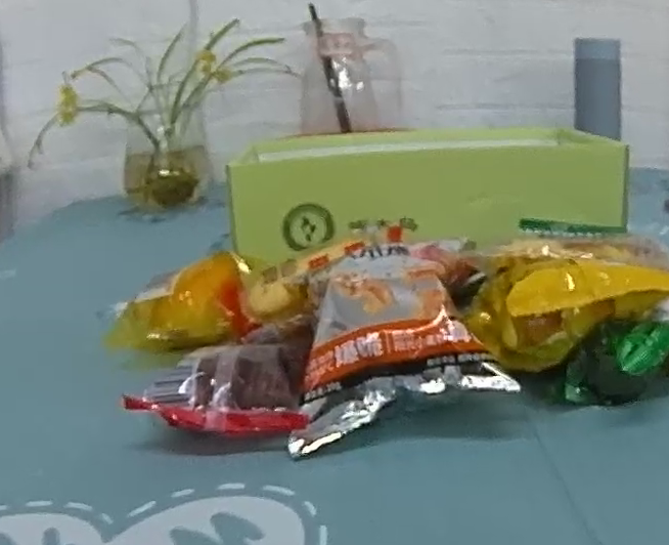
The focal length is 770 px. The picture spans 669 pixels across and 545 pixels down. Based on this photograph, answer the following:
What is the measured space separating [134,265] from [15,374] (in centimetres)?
23.7

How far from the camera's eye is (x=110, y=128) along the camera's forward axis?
1025mm

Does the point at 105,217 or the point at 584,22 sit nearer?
the point at 105,217

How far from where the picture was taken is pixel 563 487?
0.893 feet

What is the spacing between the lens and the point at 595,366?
1.062 feet

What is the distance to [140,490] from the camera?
28.8 centimetres

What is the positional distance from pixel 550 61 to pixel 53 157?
70.1 cm

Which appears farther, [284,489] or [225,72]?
[225,72]

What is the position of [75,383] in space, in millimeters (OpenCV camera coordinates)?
(-143, 57, 400)

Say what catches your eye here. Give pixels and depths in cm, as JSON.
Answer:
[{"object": "green box", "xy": [428, 195], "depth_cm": 51.7}, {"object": "teal cloth-covered bench", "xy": [3, 461], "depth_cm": 31.9}]

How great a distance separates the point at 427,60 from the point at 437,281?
723 mm

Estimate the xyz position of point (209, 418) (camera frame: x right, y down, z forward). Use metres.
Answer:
(-0.054, 0.060, 0.317)

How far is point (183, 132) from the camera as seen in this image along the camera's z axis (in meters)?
0.916

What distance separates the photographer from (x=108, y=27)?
0.990 m

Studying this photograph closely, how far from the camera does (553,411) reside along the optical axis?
0.333 m

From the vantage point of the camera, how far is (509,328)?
332mm

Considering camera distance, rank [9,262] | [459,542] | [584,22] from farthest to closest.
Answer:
[584,22], [9,262], [459,542]

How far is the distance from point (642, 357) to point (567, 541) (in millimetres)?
113
